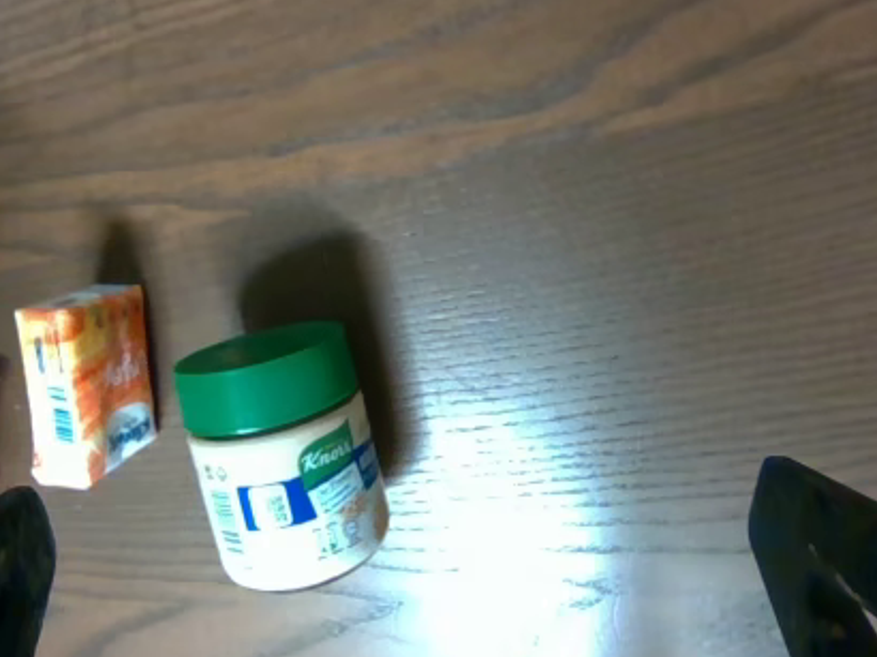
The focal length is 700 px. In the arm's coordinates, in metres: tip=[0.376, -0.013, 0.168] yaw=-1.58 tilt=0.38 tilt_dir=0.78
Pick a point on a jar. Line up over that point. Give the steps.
Jar: at (272, 407)
Spot straight below the gripper: (512, 299)
Gap right in the picture ~ -0.072 m
Gap up in the picture ~ -0.030 m
Picture right, in the arm's axes = (cos(yaw), sin(yaw)) = (cos(-1.58), sin(-1.58)) = (-0.009, -1.000)
Picture up, in the arm's axes = (-sin(yaw), cos(yaw)) = (1.000, -0.009)
Move = gap right * picture right + gap up * picture up = -0.072 * (-0.009, -1.000) + (-0.030) * (1.000, -0.009) = (-0.029, 0.072) m
New position = tip + move = (0.376, -0.013) + (-0.029, 0.072) = (0.347, 0.059) m
Length of the move = sqrt((-0.029)**2 + 0.072**2) = 0.078 m
Lined up before moving (within 0.02 m)? 0.078 >= 0.02, so no
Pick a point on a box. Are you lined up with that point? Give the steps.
Box: at (82, 332)
Spot straight below the gripper: (512, 299)
Gap right in the picture ~ -0.165 m
Gap up in the picture ~ -0.016 m
Picture right, in the arm's axes = (cos(yaw), sin(yaw)) = (cos(-1.58), sin(-1.58)) = (-0.009, -1.000)
Picture up, in the arm's axes = (-sin(yaw), cos(yaw)) = (1.000, -0.009)
Move = gap right * picture right + gap up * picture up = -0.165 * (-0.009, -1.000) + (-0.016) * (1.000, -0.009) = (-0.015, 0.165) m
New position = tip + move = (0.376, -0.013) + (-0.015, 0.165) = (0.361, 0.152) m
Length of the move = sqrt((-0.015)**2 + 0.165**2) = 0.166 m
Lined up (within 0.02 m)? 0.166 >= 0.02, so no
